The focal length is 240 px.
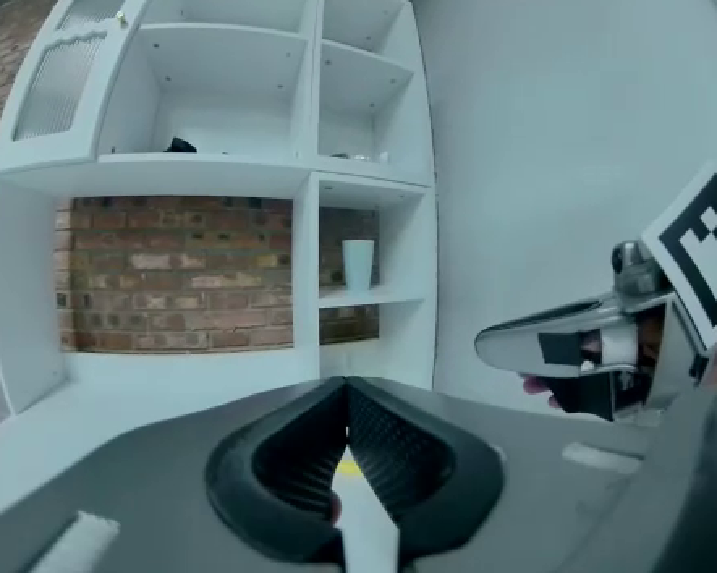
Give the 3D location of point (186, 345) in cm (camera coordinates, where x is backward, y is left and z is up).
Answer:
(-64.4, 51.4, -18.8)

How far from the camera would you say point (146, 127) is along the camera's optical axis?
43.0cm

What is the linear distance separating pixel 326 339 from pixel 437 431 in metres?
0.788

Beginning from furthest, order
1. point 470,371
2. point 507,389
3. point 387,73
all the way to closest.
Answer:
1. point 470,371
2. point 507,389
3. point 387,73

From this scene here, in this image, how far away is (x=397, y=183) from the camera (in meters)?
0.514

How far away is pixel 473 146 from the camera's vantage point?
785 mm

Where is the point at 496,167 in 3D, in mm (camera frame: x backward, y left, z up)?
(-721, -477, 401)

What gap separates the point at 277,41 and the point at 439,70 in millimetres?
838

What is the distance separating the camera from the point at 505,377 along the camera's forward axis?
2.494ft

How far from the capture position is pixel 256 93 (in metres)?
0.561

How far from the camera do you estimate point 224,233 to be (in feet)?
2.165

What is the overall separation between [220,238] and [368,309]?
1.793ft

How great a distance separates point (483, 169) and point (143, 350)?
127.3 cm

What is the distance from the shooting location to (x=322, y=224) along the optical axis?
0.775m

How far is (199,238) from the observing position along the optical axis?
24.90 inches

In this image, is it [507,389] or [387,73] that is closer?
[387,73]

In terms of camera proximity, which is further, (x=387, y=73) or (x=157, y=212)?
(x=157, y=212)

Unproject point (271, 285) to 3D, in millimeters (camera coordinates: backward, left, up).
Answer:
(-736, 271, 0)

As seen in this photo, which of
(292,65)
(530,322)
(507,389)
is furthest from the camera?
(507,389)

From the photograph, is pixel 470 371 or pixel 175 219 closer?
pixel 175 219

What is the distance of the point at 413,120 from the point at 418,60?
198 mm

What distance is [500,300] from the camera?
0.769 m

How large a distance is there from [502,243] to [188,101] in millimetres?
1077
